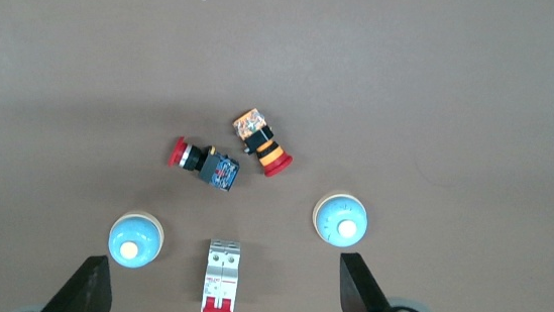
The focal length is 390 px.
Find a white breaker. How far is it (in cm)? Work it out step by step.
Pixel: (222, 273)
Edge pixels: (205, 276), (237, 281)
Span in pixels = √((237 − 205)² + (281 − 276)²) = 32 px
True span ≈ 3.5 cm
Depth = focal length × true span ÷ span in pixels = 390 × 3.5 ÷ 32 = 42.7 cm
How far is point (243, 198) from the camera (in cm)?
47.9
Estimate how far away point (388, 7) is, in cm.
46.3
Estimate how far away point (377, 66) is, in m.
0.469
